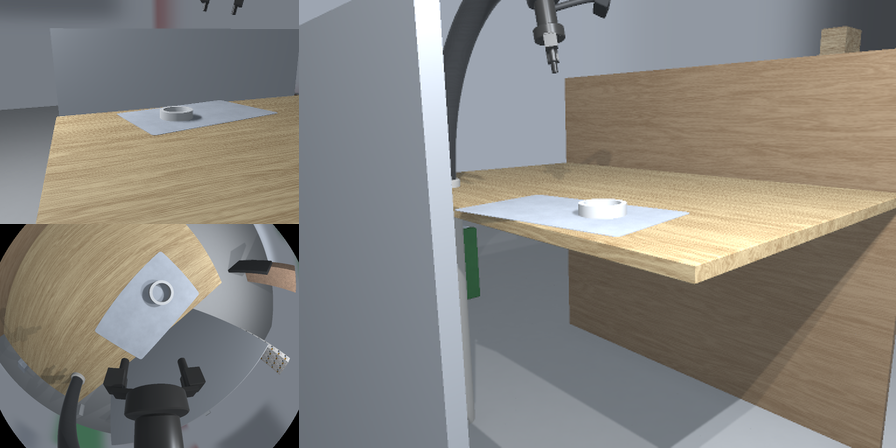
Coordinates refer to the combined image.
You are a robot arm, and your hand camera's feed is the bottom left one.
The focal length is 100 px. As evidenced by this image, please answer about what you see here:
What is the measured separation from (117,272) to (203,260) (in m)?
0.401

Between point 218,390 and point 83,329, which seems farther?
point 218,390

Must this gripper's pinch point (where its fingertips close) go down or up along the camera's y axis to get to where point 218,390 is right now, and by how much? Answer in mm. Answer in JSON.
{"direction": "down", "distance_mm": 253}

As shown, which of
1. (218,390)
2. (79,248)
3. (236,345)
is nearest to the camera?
(79,248)

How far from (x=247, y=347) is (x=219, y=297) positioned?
1202 mm

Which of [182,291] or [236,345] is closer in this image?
[182,291]

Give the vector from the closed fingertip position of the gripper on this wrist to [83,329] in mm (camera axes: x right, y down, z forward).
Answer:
(-294, -65, 236)

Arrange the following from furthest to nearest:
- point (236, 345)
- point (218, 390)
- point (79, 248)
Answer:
1. point (236, 345)
2. point (218, 390)
3. point (79, 248)

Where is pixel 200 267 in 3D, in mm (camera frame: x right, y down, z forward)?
(241, -322, 372)

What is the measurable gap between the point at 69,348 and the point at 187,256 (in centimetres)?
69.7

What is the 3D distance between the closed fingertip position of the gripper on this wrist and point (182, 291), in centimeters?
37.2

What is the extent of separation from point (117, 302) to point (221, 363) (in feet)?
2.099

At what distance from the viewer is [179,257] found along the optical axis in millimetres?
340

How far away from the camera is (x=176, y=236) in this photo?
0.957ft

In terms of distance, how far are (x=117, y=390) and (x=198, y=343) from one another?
2.496 ft

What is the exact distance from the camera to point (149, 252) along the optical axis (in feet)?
1.029

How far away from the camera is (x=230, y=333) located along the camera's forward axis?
579mm

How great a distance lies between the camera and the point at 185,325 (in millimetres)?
1002

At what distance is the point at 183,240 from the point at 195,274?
0.180 m

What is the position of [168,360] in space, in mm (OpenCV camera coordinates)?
(157, 203, 832)

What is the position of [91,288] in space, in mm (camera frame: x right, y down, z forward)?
(-224, -185, 327)

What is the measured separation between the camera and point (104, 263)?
29.7cm

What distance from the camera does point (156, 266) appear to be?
343mm

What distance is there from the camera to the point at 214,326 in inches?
28.42

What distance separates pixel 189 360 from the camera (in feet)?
2.267

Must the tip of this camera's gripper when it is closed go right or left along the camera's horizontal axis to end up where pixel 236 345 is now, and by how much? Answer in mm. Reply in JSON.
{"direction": "right", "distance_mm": 541}
